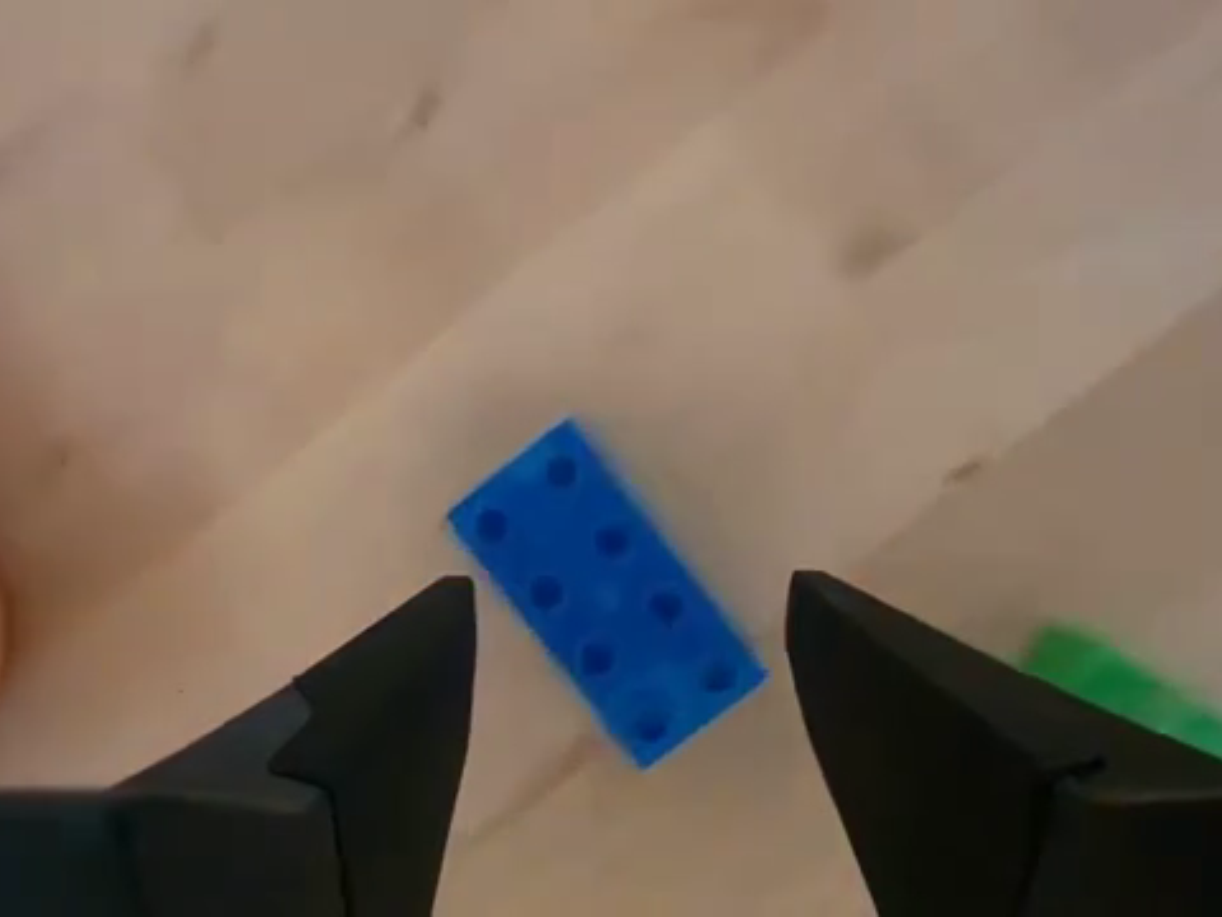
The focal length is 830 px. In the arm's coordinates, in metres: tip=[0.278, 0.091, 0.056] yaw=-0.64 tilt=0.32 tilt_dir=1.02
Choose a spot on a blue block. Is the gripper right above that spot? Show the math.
Blue block: pixel (607, 592)
Going straight down, the gripper lands at: (619, 561)
Error right in the picture ≈ -0.002 m
Error up in the picture ≈ -0.005 m
Picture right, in the arm's axes = (cos(yaw), sin(yaw)) = (cos(-0.64), sin(-0.64)) = (0.802, -0.597)
Picture up, in the arm's axes = (-sin(yaw), cos(yaw)) = (0.597, 0.802)
Move = error right · picture right + error up · picture up = -0.002 · (0.802, -0.597) + (-0.005) · (0.597, 0.802) = (-0.005, -0.003) m
New position = tip + move = (0.278, 0.091) + (-0.005, -0.003) = (0.273, 0.088) m
Distance to move = √((-0.005)² + (-0.003)²) = 0.006 m
Lined up (within 0.02 m)? 0.006 < 0.02, so yes
